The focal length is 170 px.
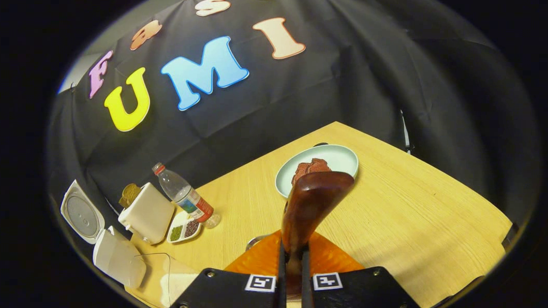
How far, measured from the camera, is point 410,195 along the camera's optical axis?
0.192 meters

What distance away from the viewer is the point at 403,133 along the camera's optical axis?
0.532 m

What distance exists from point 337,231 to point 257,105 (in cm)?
57.8

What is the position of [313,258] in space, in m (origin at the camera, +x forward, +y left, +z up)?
(0.086, -0.024, -0.077)

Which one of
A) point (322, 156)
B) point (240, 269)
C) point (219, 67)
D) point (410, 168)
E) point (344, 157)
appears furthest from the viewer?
point (219, 67)

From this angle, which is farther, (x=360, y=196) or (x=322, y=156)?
(x=322, y=156)

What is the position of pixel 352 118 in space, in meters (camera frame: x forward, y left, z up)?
(0.649, -0.332, 0.177)

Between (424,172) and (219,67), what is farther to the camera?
(219,67)

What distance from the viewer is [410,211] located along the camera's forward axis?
17.0 centimetres

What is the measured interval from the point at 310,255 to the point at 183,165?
0.741 m

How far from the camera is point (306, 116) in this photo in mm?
671

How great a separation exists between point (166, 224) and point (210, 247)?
26.9cm

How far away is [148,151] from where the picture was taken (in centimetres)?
63.9

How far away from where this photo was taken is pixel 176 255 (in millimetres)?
308

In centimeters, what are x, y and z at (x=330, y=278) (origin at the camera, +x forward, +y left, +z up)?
(5.7, -2.6, -7.0)

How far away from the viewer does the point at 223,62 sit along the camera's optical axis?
570 millimetres

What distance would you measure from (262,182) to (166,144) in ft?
1.685

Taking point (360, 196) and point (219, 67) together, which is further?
point (219, 67)

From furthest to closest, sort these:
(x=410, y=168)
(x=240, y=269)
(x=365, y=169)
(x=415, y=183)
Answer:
(x=365, y=169)
(x=410, y=168)
(x=415, y=183)
(x=240, y=269)

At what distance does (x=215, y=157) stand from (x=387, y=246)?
26.96 inches

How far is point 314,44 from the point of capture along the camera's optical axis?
0.564 metres

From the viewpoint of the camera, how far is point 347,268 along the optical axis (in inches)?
2.73

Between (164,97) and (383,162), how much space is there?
0.828m
